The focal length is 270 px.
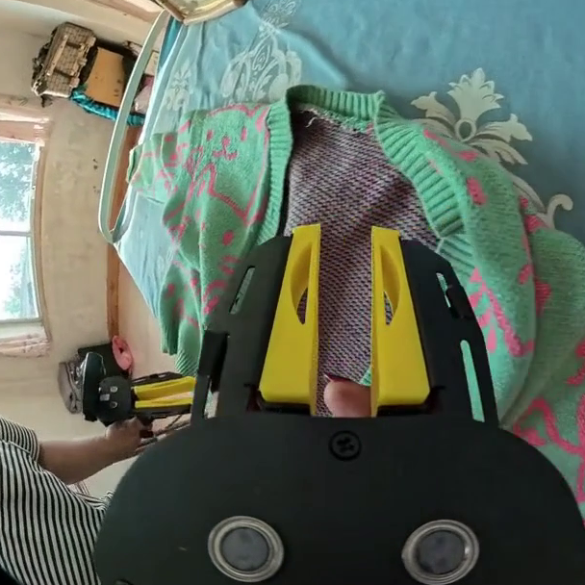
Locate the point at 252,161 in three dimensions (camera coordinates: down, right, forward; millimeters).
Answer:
(-198, -68, 384)

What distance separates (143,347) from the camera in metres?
2.93

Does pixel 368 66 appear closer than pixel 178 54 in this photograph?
Yes

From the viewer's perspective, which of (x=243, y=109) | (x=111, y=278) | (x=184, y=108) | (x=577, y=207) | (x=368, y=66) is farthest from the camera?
(x=111, y=278)

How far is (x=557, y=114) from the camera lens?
0.13 m

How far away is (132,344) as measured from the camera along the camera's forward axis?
3.29 meters

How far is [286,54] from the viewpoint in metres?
0.33

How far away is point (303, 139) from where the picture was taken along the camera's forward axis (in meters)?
0.30

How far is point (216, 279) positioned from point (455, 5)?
1.654 feet

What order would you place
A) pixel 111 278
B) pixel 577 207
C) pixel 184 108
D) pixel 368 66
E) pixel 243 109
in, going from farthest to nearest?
pixel 111 278 → pixel 184 108 → pixel 243 109 → pixel 368 66 → pixel 577 207

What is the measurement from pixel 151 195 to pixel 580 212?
86.2cm

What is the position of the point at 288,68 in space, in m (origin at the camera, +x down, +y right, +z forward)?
(-0.345, -0.023, 0.330)

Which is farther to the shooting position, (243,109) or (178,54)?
(178,54)

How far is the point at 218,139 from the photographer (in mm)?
430

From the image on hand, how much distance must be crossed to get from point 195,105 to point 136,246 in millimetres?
502

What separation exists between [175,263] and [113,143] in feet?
1.90

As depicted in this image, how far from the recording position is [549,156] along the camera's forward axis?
145mm

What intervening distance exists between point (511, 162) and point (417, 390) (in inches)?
9.70

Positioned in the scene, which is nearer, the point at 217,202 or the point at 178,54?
the point at 217,202

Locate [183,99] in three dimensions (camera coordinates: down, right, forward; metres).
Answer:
(-0.480, -0.315, 0.569)

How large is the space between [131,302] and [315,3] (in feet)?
11.25

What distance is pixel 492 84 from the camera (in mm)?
160

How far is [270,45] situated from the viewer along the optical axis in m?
0.35
